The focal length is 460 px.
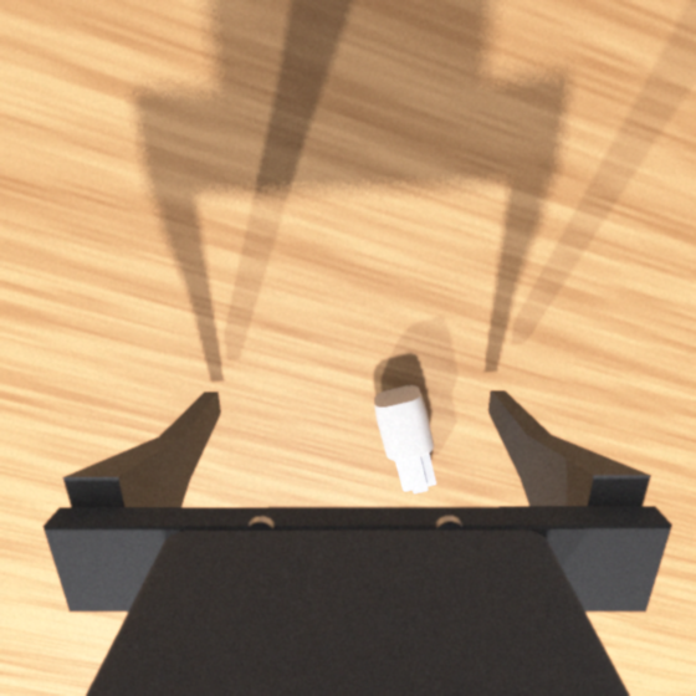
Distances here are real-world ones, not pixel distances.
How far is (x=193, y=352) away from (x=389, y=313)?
0.07 metres

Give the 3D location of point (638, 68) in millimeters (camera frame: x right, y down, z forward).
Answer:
(79, -76, 124)

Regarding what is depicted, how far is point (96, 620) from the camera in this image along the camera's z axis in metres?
0.20

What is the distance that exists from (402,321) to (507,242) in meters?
0.04

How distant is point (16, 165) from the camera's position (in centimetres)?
13.1

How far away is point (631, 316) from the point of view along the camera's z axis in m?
0.15

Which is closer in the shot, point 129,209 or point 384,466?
point 129,209

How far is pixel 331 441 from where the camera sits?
6.52 inches

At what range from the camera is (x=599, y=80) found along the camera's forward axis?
125mm

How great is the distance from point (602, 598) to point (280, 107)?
0.14m

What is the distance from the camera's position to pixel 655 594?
0.640 feet

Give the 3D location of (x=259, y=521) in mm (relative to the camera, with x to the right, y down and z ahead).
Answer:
(-16, 31, 81)

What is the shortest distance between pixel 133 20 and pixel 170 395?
10.9 cm

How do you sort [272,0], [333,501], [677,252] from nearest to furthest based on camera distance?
[272,0] < [677,252] < [333,501]

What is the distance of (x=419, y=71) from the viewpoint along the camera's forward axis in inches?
4.87

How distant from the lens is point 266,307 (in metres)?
0.15

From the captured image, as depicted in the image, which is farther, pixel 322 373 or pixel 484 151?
pixel 322 373
